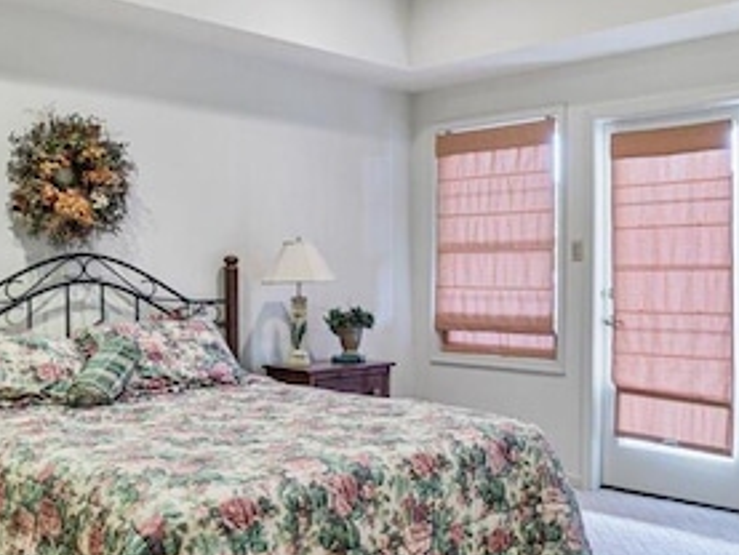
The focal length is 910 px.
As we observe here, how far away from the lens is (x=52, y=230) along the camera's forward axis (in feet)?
14.2

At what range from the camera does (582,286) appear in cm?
492

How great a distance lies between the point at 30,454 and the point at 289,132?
272cm

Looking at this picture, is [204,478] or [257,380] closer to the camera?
[204,478]

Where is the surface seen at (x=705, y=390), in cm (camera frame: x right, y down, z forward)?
(172, 58, 444)

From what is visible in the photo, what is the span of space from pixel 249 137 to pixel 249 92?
9.7 inches

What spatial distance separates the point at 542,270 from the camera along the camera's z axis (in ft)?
16.9

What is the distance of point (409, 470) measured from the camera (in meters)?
2.85

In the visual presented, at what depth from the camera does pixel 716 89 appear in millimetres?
4310

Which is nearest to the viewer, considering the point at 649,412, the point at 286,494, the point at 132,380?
the point at 286,494

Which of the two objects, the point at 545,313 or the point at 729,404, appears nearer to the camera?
the point at 729,404

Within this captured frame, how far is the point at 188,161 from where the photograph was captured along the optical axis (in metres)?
4.82

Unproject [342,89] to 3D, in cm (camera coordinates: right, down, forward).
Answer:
(-14, -112, 551)

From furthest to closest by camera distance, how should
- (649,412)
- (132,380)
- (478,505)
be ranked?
(649,412) > (132,380) > (478,505)

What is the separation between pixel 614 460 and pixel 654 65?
2152 mm

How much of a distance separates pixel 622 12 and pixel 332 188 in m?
2.04

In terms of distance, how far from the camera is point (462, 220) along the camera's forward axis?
5611 millimetres

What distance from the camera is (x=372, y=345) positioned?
226 inches

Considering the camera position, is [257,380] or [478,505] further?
[257,380]

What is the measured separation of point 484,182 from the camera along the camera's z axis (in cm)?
547

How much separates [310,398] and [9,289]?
4.80ft

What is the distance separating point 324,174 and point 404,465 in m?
2.85

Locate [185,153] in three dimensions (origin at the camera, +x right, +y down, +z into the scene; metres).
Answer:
(-0.91, -0.63, 4.81)
